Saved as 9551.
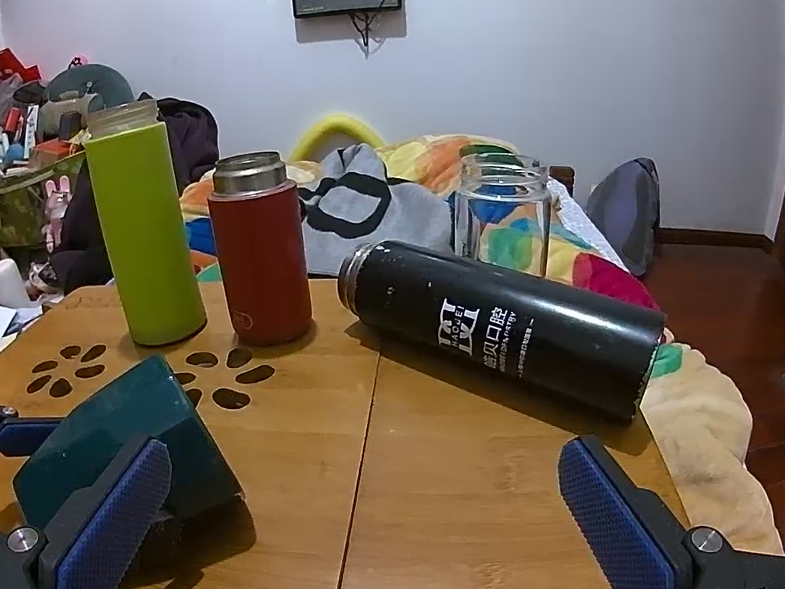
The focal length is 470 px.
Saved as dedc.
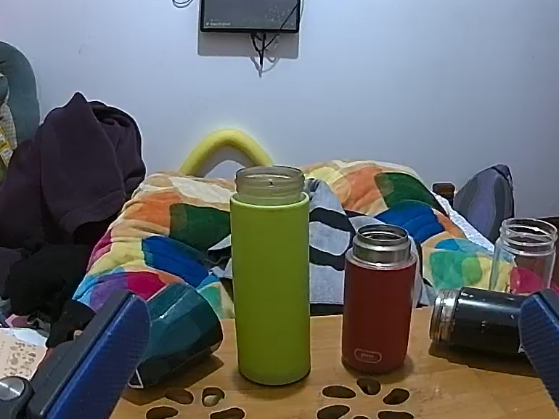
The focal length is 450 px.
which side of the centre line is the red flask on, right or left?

right

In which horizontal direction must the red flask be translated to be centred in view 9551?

right

